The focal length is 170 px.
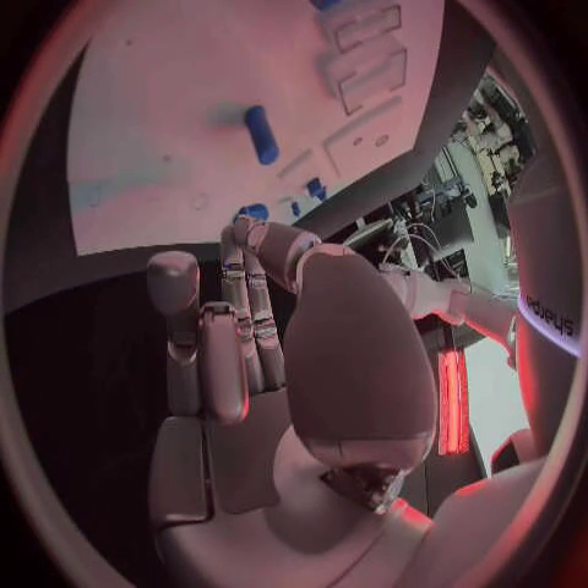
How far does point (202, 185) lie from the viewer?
146mm

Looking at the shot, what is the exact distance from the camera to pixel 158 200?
12.4 centimetres

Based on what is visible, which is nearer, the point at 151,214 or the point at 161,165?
the point at 161,165

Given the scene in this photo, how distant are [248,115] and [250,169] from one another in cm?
6.8

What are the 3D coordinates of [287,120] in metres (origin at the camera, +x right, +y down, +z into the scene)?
(-0.002, -0.129, 0.122)

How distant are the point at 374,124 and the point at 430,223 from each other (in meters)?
1.46

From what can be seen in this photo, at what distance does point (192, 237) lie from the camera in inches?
8.77

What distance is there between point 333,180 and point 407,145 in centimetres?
15.9

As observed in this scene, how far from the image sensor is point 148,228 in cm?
14.8

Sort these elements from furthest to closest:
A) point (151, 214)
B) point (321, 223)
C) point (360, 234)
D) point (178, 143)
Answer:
point (360, 234) → point (321, 223) → point (151, 214) → point (178, 143)

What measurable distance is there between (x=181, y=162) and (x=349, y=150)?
20.4 cm

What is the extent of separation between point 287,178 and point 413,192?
69.1 cm

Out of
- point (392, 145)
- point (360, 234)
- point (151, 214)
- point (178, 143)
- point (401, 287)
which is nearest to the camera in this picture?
point (178, 143)

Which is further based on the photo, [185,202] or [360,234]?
[360,234]

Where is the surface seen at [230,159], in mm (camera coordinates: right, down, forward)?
(-58, -106, 137)

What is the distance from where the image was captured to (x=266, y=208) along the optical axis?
0.25 m

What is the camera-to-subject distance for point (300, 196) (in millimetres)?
267

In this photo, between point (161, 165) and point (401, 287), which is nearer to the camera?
point (161, 165)

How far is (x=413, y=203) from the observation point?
0.58m

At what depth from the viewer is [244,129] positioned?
11.3 centimetres

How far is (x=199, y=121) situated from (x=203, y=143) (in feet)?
0.07

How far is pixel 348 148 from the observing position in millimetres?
183

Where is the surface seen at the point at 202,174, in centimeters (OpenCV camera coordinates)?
(-8.6, -9.4, 13.4)
